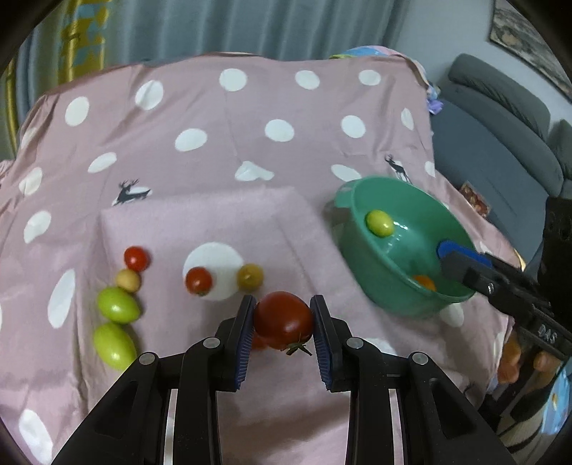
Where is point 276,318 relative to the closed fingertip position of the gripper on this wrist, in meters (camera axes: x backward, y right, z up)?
(0.030, -0.004, -0.001)

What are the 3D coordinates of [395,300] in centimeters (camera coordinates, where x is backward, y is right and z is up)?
(-19.8, 11.2, -5.7)

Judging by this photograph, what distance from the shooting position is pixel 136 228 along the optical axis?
0.222m

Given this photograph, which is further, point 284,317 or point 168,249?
point 168,249

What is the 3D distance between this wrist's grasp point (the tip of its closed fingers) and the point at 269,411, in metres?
0.106

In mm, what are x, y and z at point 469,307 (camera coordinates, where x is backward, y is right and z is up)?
(-253, 300, -102)

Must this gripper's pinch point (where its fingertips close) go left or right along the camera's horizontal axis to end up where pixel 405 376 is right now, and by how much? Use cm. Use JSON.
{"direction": "right", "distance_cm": 4.4}

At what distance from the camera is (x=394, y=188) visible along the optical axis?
0.297 meters

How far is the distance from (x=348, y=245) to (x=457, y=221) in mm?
196

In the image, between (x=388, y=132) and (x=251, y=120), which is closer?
(x=251, y=120)

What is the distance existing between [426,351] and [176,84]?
2.138ft

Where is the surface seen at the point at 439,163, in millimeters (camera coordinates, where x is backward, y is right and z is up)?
(-561, 515, 268)

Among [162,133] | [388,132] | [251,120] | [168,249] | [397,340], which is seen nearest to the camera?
[397,340]

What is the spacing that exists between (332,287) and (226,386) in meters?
0.165

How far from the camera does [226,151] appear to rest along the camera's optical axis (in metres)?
0.388

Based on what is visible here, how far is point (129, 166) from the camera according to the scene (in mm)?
320

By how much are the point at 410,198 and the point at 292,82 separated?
0.422 meters

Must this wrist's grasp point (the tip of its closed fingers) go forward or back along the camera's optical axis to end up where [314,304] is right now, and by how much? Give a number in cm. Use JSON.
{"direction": "back", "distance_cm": 1.9}

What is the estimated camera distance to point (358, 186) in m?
0.260

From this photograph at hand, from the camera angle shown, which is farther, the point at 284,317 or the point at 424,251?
the point at 424,251

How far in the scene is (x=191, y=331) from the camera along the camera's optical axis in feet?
0.591

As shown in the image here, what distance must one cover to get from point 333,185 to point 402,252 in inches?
6.63

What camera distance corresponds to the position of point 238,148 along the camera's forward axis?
15.83 inches

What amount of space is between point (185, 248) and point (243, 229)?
0.073 m

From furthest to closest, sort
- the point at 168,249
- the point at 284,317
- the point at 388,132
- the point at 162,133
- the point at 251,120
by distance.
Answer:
the point at 388,132 → the point at 251,120 → the point at 162,133 → the point at 168,249 → the point at 284,317

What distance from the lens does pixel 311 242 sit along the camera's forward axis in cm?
24.6

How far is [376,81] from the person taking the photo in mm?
471
